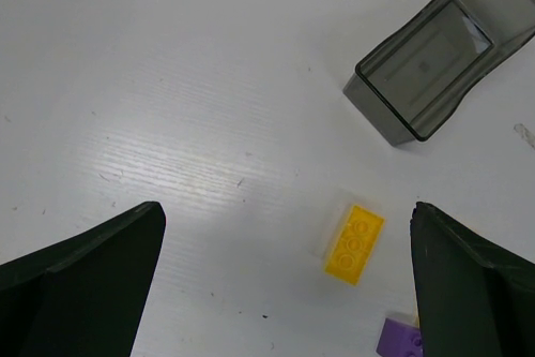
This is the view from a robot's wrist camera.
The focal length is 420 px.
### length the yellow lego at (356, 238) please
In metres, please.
0.061

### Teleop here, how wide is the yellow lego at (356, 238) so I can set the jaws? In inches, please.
1.3

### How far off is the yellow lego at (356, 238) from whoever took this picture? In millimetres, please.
353

